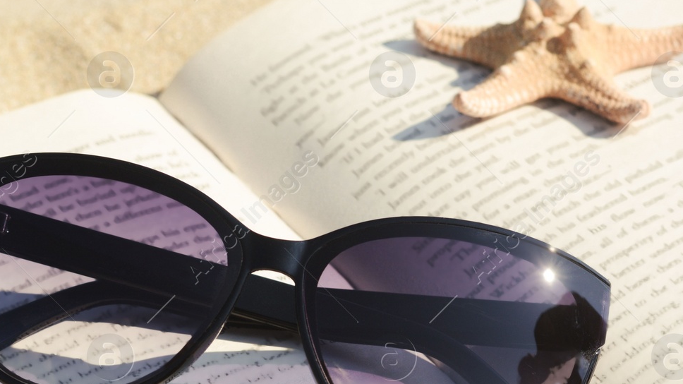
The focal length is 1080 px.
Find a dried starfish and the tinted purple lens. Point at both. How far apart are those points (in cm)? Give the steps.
Dried starfish: pixel (556, 56), depth ≈ 26.8 cm
Tinted purple lens: pixel (458, 339), depth ≈ 22.3 cm
Gap in the image plane ≈ 7.3 cm
Depth gap = 26.8 - 22.3 = 4.5 cm
Straight-line distance = √(gap in the image plane² + depth gap²) = √(7.3² + 4.5²) = 8.6 cm
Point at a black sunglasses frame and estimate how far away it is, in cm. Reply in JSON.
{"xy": [225, 305], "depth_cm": 22.6}
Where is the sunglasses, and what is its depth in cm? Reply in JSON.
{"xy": [348, 301], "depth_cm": 22.9}
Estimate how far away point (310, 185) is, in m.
0.262
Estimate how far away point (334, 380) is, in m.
0.223
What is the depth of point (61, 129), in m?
0.267
